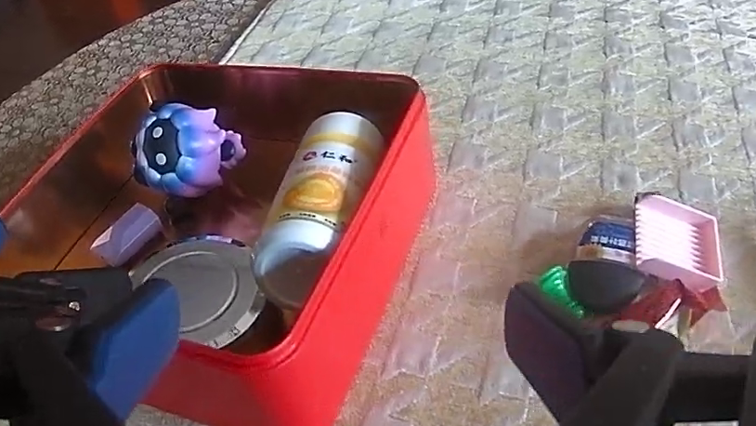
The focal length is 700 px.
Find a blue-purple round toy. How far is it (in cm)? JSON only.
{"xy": [181, 153], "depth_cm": 36.0}
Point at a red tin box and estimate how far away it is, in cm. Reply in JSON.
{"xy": [279, 383], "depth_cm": 23.2}
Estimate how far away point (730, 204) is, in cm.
31.7
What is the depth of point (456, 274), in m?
0.321
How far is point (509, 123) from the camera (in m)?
0.408
